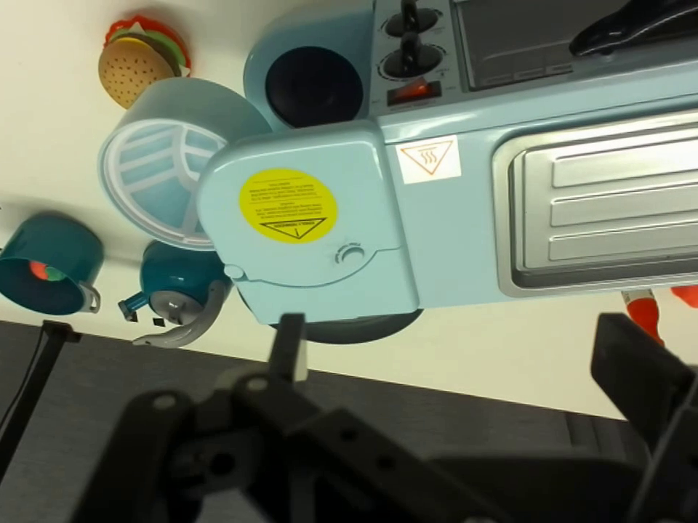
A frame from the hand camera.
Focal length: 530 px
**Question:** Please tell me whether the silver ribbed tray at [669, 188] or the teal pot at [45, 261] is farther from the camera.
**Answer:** teal pot

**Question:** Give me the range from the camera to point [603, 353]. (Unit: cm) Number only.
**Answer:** 15.3

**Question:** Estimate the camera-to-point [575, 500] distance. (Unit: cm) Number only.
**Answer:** 8.5

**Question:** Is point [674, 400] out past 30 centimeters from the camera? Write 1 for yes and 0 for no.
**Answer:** 0

